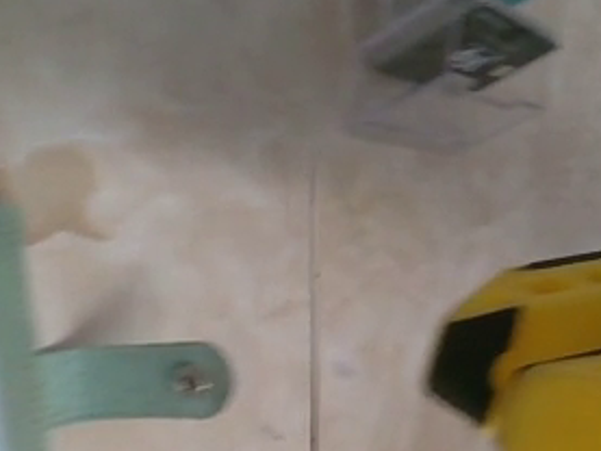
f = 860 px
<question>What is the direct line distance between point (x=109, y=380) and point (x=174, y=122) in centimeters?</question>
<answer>8.9 cm</answer>
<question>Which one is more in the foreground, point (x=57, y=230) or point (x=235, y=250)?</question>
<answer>point (x=57, y=230)</answer>
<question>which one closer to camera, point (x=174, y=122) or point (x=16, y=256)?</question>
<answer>point (x=16, y=256)</answer>
